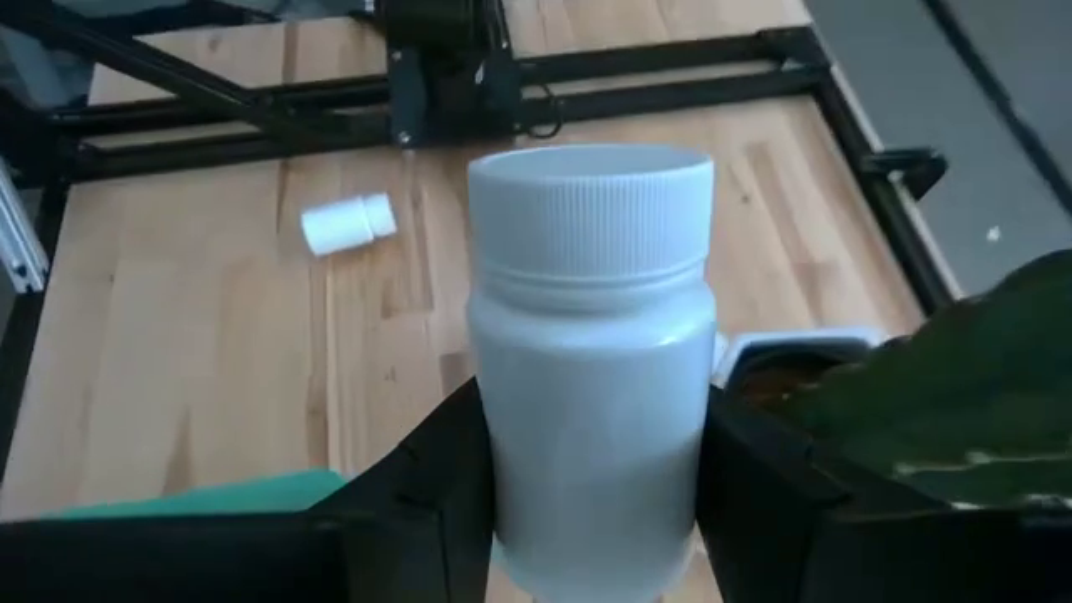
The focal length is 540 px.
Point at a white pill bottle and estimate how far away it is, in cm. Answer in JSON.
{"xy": [590, 335], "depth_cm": 7.1}
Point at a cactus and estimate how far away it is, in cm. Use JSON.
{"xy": [955, 402], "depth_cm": 17.1}
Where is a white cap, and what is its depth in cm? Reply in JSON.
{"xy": [590, 191], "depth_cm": 6.5}
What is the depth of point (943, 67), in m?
1.760
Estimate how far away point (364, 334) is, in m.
0.439
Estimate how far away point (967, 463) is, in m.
0.170
